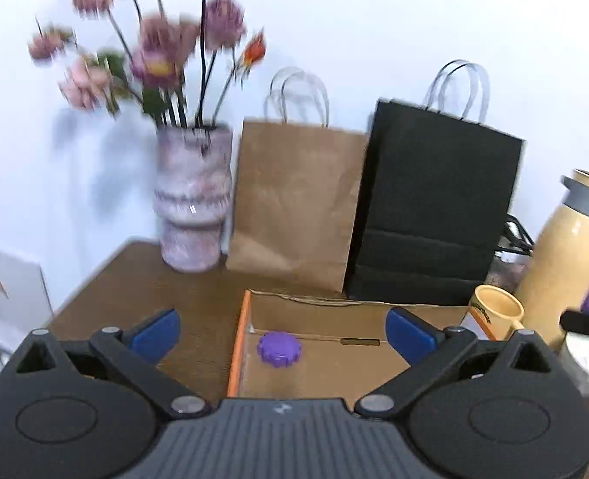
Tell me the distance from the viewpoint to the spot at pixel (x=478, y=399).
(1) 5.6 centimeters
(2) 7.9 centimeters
1

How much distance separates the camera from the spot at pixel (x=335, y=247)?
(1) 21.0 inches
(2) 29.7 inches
1

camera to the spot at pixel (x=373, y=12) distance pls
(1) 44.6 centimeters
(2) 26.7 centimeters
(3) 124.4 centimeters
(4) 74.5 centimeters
1

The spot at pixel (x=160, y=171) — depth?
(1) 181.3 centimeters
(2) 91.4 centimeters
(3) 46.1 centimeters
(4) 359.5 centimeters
3

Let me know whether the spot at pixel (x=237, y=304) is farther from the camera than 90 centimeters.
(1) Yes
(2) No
2

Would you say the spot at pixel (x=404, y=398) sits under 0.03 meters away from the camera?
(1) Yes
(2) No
2

